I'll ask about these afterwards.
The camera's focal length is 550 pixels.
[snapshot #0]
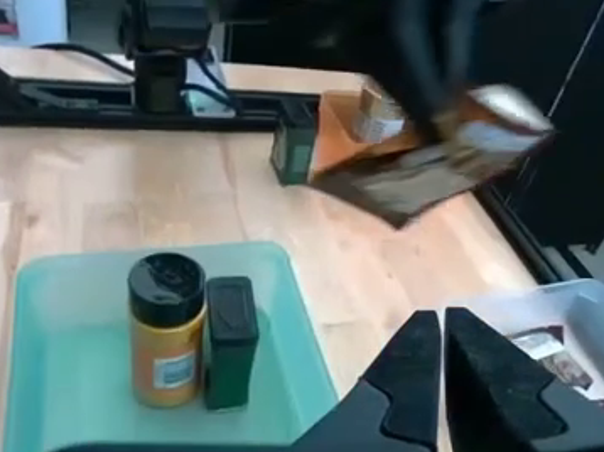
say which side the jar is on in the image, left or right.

Left

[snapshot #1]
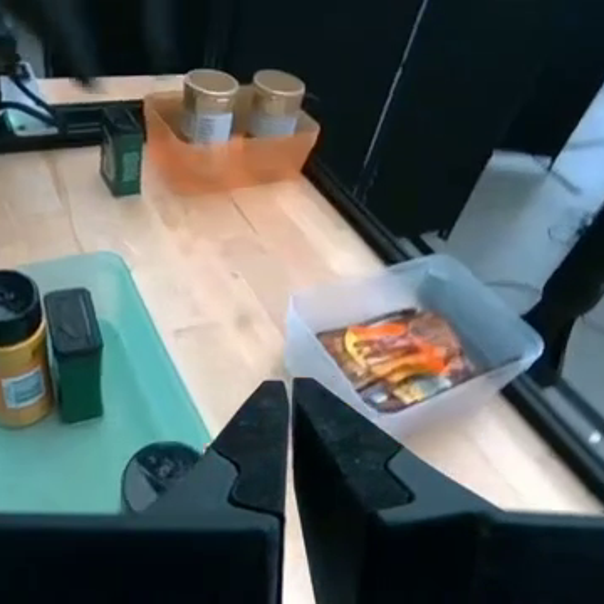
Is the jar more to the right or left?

Left

